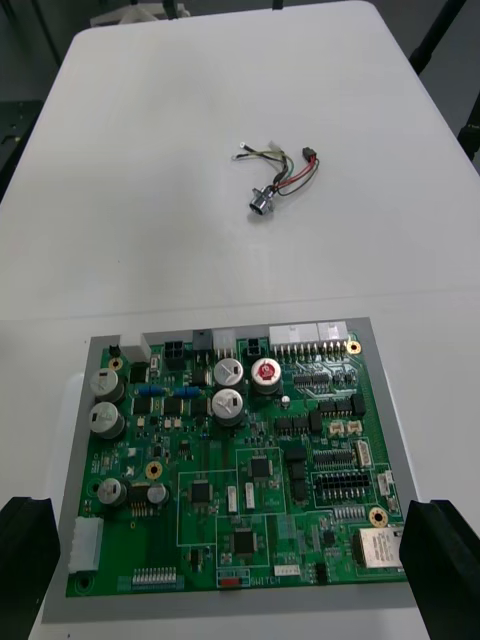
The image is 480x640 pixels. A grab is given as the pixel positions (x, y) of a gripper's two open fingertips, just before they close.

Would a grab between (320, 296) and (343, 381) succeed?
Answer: Yes

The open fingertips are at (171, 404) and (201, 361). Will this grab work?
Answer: No

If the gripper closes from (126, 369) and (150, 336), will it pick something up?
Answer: Yes

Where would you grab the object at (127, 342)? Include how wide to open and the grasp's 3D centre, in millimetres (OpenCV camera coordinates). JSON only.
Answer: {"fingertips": [[126, 375], [158, 336]], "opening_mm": 33, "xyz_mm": [-60, 23, 259]}

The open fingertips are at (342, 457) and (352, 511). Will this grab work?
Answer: Yes

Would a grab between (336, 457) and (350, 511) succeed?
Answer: Yes

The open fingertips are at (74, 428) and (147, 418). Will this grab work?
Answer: Yes

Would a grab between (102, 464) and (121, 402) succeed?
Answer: No

